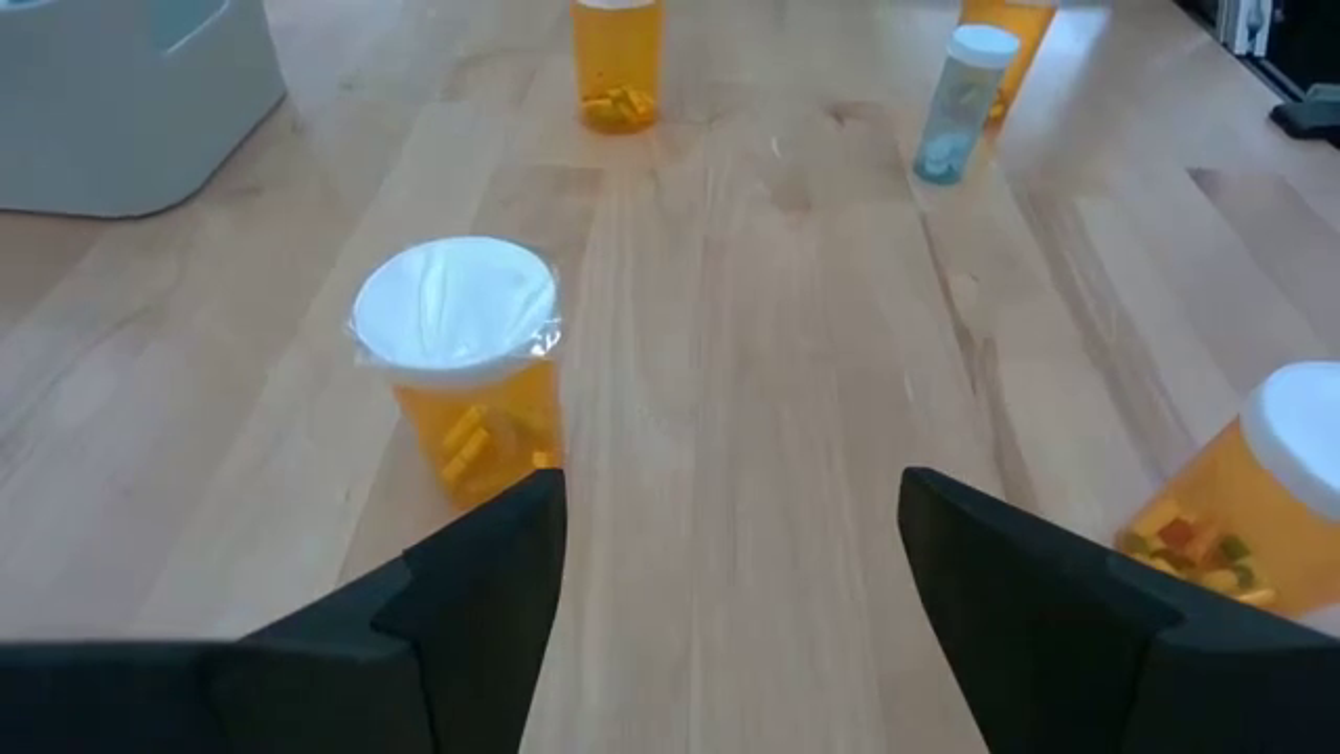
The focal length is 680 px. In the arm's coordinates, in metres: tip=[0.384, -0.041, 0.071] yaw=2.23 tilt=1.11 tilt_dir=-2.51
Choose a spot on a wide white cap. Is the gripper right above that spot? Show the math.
Wide white cap: at (985, 45)
Where the gripper would land: (700, 678)
Error right in the image ≈ 0.113 m
Error up in the image ≈ 0.222 m
Image right, in the arm's axes = (cos(yaw), sin(yaw)) = (cos(2.23), sin(2.23)) = (-0.612, 0.790)
Image up, in the arm's axes = (-sin(yaw), cos(yaw)) = (-0.790, -0.612)
Move = error right * image right + error up * image up = 0.113 * (-0.612, 0.790) + 0.222 * (-0.790, -0.612) = (-0.245, -0.047) m
Target = tip + move = (0.384, -0.041) + (-0.245, -0.047) = (0.139, -0.088) m
Distance to move = sqrt((-0.245)^2 + (-0.047)^2) = 0.249 m
Lined up (within 0.02 m)? 0.249 >= 0.02, so no
